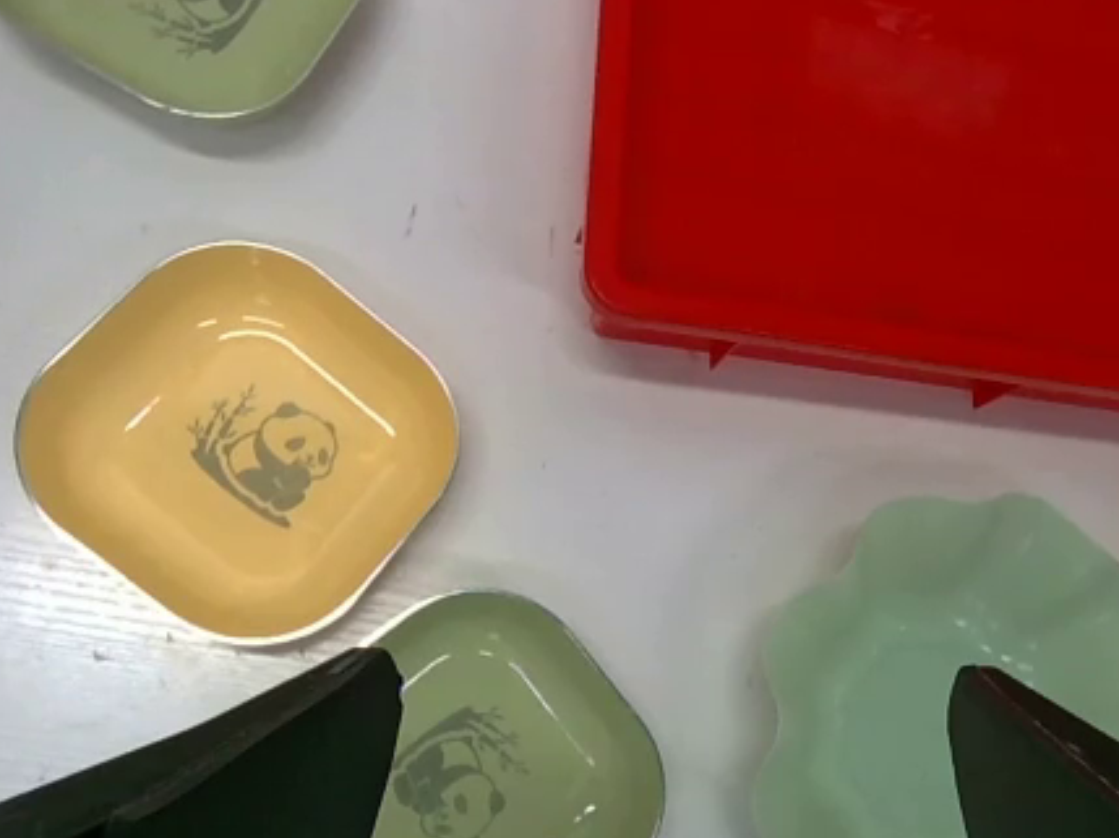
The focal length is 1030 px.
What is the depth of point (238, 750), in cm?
10.2
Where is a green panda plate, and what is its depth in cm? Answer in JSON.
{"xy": [215, 19], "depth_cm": 44.8}
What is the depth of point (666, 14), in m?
0.515
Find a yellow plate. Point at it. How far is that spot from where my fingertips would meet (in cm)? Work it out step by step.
Where the fingertips would meet: at (667, 678), depth ~ 14.9 cm
Yellow plate: at (236, 437), depth ~ 42.9 cm
Ahead = object depth - fingertip depth = 42.9 - 14.9 = 28.0 cm
Right of the fingertips ~ -19.3 cm
Down from the fingertips ~ -7.0 cm
Distance = sqrt(ahead**2 + right**2 + down**2) = sqrt(28.0**2 + (-19.3)**2 + (-7.0)**2) = 34.7 cm
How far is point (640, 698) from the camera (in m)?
0.467
